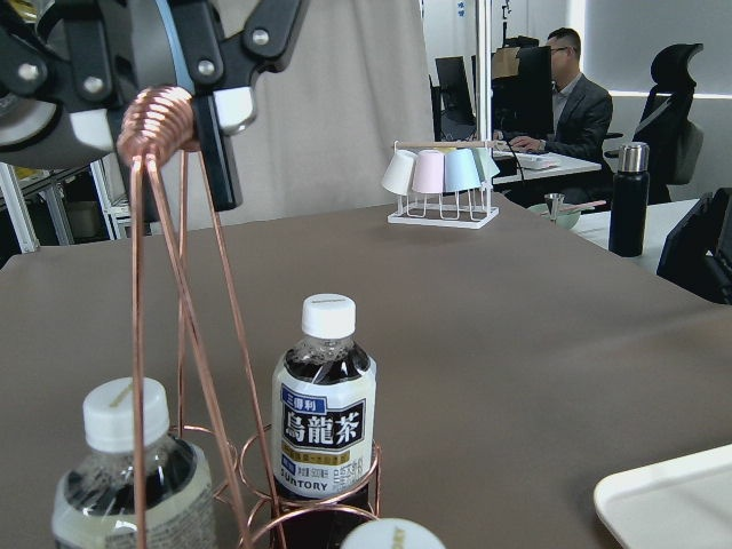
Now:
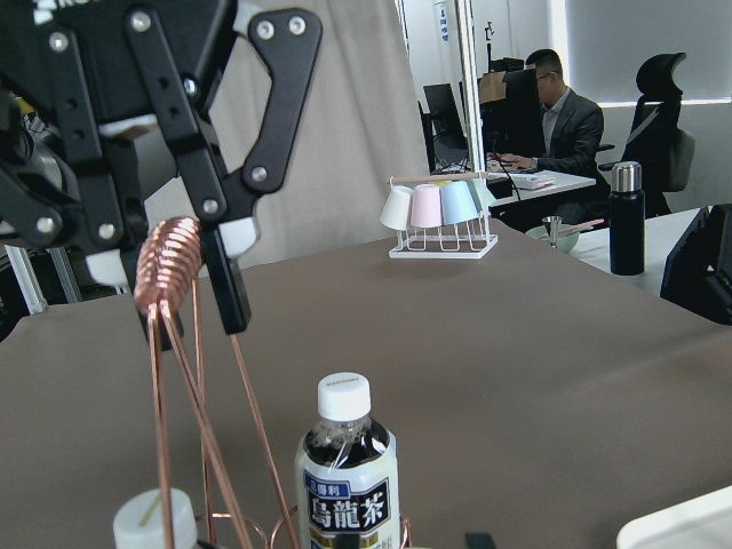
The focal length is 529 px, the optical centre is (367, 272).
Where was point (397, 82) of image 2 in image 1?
[409, 49]
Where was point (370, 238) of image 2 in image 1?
[369, 204]
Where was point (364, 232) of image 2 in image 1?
[364, 199]
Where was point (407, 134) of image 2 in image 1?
[415, 103]
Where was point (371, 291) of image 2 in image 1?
[367, 251]
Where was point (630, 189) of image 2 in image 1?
[636, 169]
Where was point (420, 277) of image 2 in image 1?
[417, 242]
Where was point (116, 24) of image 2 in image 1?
out of view
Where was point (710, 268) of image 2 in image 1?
[709, 252]
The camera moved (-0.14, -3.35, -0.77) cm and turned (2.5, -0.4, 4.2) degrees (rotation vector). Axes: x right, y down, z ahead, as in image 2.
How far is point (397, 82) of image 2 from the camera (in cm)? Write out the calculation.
In image 1: (409, 49)
Lens distortion: small
Without the rotation = (409, 49) rotated by (-2.5, 0.4, -4.2) degrees = (397, 73)
Shift in y = 73 - 82 = -9 px, too small to triangulate
Depth by eye: about 189.0 cm
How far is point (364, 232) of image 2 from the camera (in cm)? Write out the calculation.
In image 1: (364, 199)
Lens distortion: small
Without the rotation = (364, 199) rotated by (-2.5, 0.4, -4.2) degrees = (363, 223)
Shift in y = 223 - 232 = -9 px, too small to triangulate
Depth by eye: about 202.0 cm
